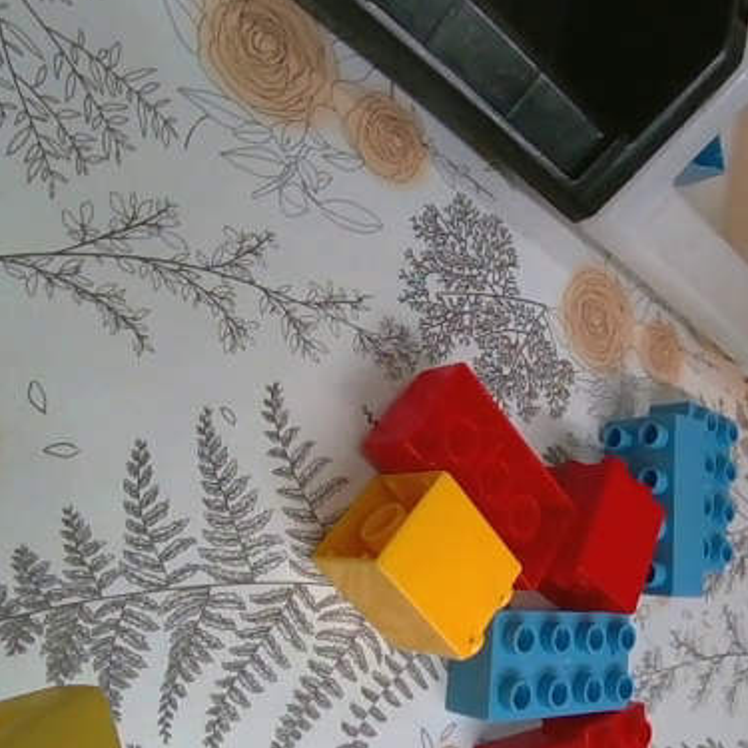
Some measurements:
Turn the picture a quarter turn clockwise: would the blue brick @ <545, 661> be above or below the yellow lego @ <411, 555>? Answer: Below.
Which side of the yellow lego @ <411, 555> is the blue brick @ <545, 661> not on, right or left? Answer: Left.
